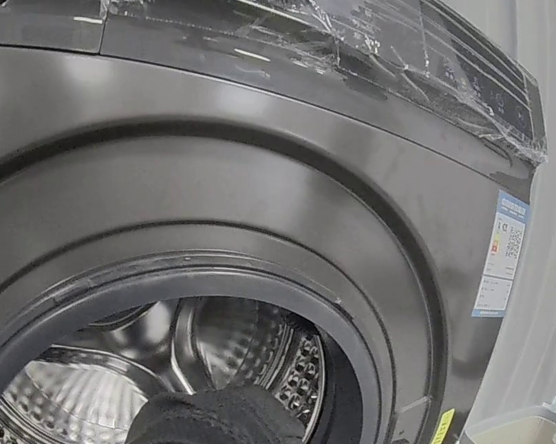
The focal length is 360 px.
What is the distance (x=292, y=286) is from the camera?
0.213 metres

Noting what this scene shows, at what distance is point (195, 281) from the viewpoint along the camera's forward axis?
18.4 cm

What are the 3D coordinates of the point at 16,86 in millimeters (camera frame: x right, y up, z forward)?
(-113, 66, 133)

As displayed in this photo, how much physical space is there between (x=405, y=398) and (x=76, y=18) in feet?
1.148

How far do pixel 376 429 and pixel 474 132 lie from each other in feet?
0.814

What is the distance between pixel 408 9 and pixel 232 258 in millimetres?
208

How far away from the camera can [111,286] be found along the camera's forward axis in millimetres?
164

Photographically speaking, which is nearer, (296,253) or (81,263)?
(81,263)

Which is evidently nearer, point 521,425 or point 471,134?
point 471,134

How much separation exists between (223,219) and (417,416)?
25.7cm

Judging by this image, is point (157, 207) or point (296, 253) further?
point (296, 253)

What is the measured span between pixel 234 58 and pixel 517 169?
10.71 inches

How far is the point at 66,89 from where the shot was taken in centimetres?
14.3

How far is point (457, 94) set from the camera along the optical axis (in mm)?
244

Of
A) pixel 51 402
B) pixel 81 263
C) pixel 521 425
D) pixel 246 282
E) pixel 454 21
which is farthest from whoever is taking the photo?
pixel 521 425

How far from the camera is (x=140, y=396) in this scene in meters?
0.449

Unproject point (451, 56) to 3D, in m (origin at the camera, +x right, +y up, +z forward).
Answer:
(0.128, 0.123, 0.248)

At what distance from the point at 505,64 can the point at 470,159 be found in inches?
4.55

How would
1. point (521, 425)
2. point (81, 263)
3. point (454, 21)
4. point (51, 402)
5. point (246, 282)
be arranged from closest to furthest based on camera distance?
point (81, 263) < point (246, 282) < point (454, 21) < point (51, 402) < point (521, 425)

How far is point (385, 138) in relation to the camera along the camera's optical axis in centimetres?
22.5

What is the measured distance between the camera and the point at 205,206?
0.189 meters

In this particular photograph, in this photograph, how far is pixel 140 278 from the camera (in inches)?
6.74

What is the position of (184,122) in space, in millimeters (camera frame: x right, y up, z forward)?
(-44, 50, 171)
